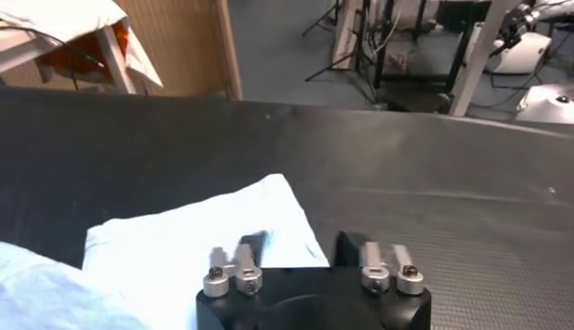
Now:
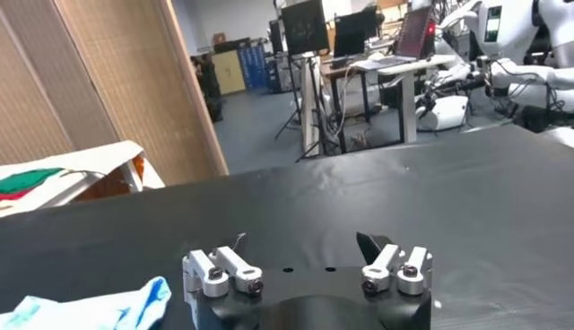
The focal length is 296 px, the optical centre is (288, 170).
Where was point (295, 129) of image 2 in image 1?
[327, 30]
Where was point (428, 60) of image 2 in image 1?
out of view
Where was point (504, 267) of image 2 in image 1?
out of view
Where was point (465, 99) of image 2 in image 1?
[547, 40]
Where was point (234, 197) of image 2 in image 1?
[215, 154]
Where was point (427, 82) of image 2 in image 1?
[522, 7]
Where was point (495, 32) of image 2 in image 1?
out of view
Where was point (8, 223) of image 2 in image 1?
out of view
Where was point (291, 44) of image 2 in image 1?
out of view
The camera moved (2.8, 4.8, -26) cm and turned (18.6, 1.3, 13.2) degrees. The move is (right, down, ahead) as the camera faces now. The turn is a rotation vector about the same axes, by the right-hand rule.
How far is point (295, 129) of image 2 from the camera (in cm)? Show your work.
Match in image 1: (327, 30)
Lens distortion: small
Without the rotation = (327, 30) rotated by (-18.6, -1.3, -13.2) degrees = (297, 131)
Disparity in x = 297 − 295 = 2 px, too small to triangulate
Estimated depth ≈ 379.0 cm
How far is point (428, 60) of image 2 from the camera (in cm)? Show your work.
Match in image 1: out of view, so can't triangulate
Estimated depth ≈ 143.3 cm
